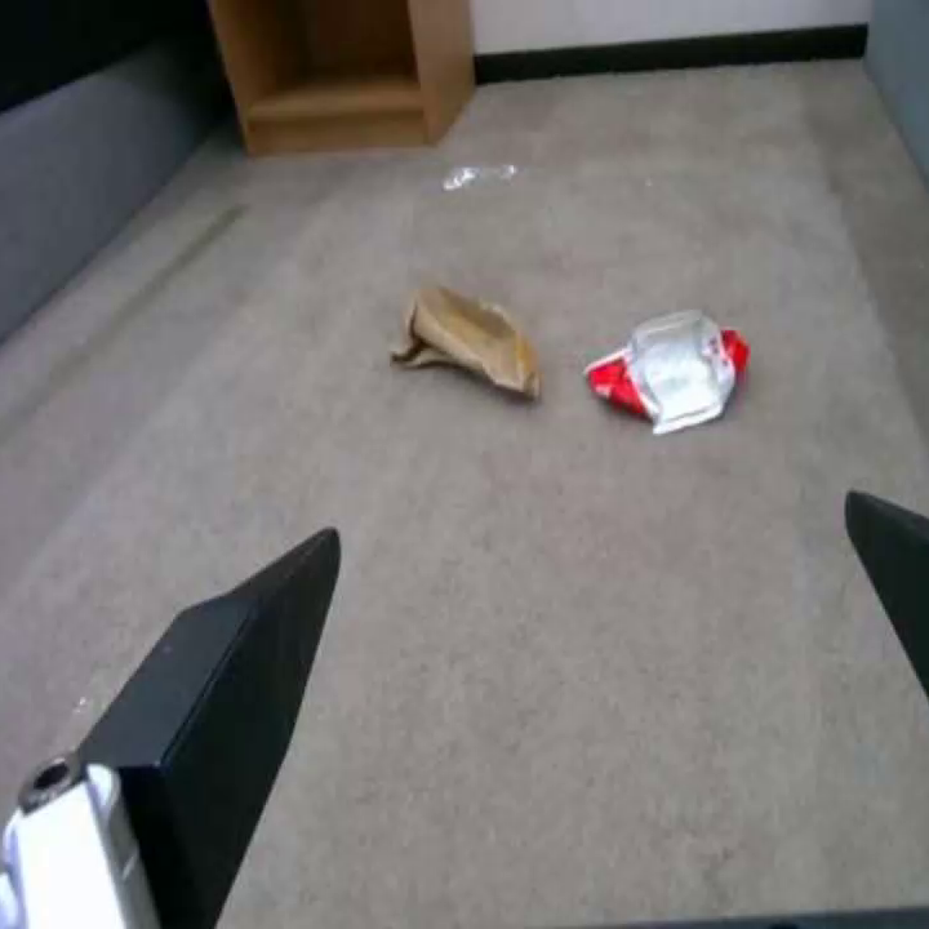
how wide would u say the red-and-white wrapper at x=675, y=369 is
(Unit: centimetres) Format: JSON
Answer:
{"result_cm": 10.3}
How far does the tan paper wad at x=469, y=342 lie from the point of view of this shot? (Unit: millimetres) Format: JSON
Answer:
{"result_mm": 655}
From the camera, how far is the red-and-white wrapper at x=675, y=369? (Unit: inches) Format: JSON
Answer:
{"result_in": 23.9}
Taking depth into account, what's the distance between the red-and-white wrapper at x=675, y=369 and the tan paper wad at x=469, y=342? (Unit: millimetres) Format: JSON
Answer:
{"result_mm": 209}
